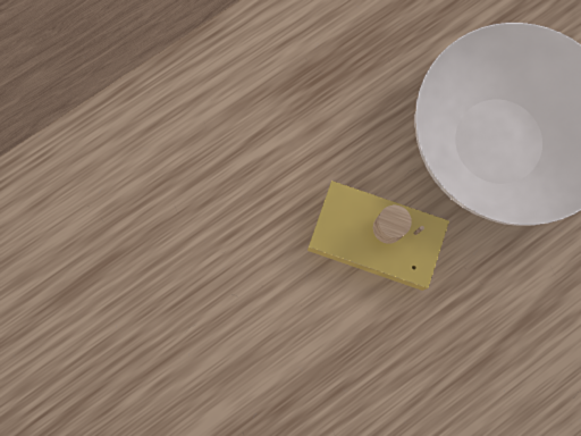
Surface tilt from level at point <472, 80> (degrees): 37
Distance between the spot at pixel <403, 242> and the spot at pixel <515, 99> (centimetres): 22
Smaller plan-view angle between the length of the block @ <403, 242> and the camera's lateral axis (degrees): 19
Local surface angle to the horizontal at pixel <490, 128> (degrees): 0
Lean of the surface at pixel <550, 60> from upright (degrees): 36
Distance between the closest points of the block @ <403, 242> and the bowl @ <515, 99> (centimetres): 2
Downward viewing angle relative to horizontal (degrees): 80
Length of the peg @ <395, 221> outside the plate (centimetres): 4
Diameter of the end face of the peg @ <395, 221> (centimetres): 3
